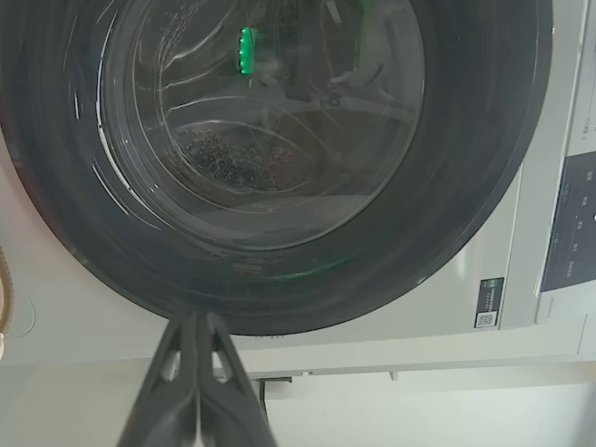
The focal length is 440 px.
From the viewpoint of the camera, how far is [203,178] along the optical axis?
50.2cm

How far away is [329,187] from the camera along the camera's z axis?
19.45 inches

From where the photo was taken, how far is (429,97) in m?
0.45

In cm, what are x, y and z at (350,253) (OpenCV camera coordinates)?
(5.5, 3.3, 49.5)

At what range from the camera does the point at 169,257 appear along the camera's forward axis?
18.60 inches

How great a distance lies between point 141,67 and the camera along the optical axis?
1.484ft

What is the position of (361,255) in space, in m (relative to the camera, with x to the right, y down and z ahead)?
(0.065, 0.035, 0.493)

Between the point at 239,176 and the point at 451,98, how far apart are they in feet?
0.70

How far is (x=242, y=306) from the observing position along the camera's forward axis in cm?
47.1

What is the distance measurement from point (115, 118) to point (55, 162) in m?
0.08

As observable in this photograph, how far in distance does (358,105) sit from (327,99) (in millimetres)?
32

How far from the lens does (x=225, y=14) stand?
18.15 inches

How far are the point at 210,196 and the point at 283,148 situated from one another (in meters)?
0.10

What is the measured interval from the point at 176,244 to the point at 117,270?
0.236 ft

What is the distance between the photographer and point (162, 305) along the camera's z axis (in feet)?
1.53

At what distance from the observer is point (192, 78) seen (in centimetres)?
47.9

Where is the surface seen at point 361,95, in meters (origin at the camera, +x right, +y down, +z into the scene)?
(0.059, -0.124, 0.476)

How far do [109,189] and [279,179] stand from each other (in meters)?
0.18
